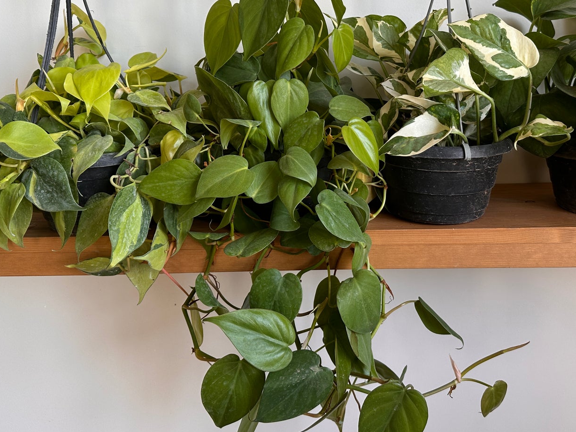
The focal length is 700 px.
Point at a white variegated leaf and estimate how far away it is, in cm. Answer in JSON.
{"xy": [497, 45], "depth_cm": 77.3}
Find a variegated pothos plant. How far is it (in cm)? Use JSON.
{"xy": [452, 81], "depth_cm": 75.6}
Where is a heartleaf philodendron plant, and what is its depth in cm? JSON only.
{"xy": [288, 203], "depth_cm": 73.2}
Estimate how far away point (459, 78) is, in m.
0.76
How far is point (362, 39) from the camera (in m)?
0.92
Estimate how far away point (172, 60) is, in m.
1.07
